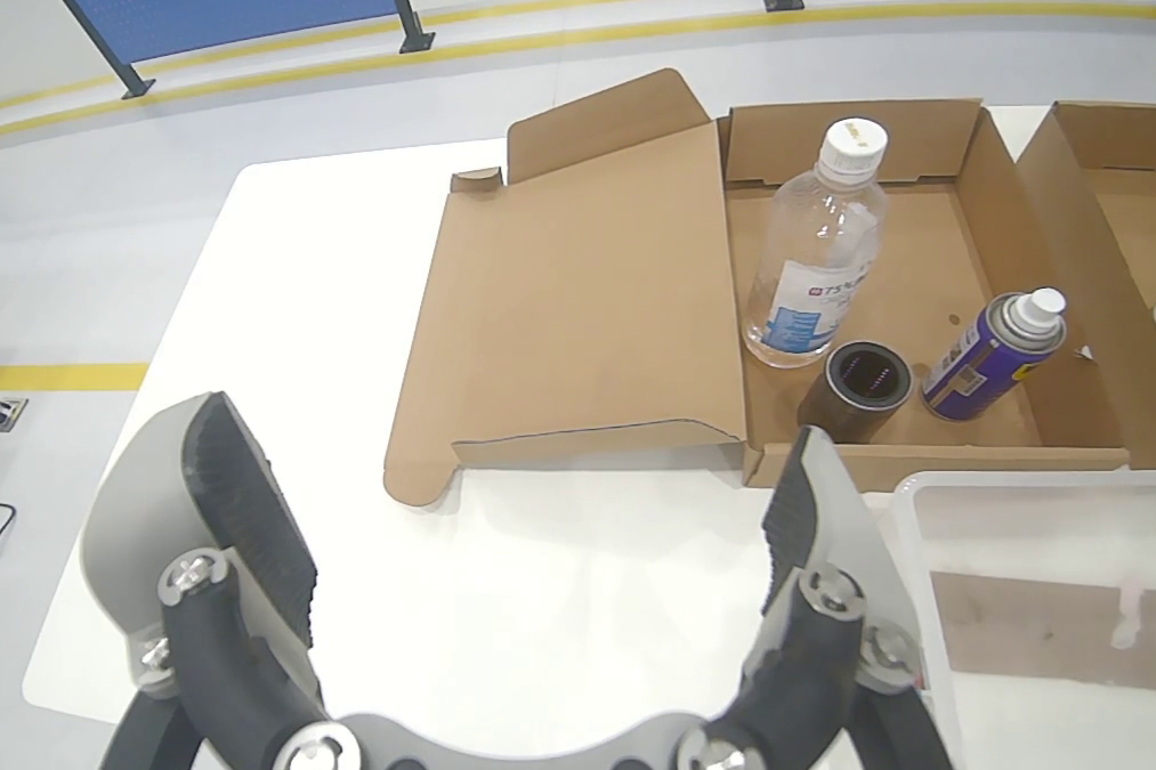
Q1. Were the white cap located at (851,152) exchanged with an item placed at the very middle of the picture, in which direction, right or left, would the item be carried?
(1) right
(2) left
A1. (1) right

Q2. In a horizontally flipped print of this photo, which half, right or left, should you tell a friend to check for the white cap located at (851,152)?
(1) left
(2) right
A2. (1) left

Q3. The spray can located at (1018,327) would end up on which side, right or left, if the picture were turned through 180°?
(1) left
(2) right
A3. (1) left

